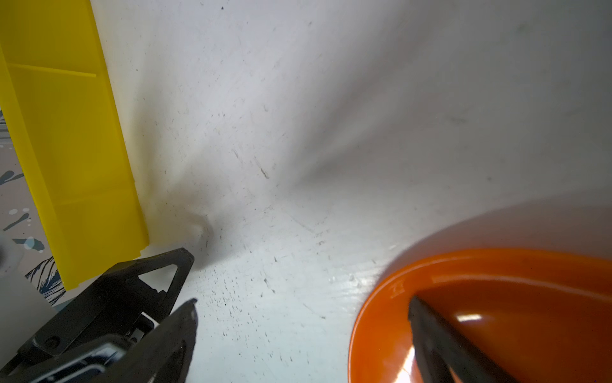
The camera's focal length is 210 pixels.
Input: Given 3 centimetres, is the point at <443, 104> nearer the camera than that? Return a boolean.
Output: false
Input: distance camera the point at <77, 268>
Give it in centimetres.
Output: Somewhere near 28 centimetres.
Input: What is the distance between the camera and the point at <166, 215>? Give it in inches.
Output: About 11 inches.
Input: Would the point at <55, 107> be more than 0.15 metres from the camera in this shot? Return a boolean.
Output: true
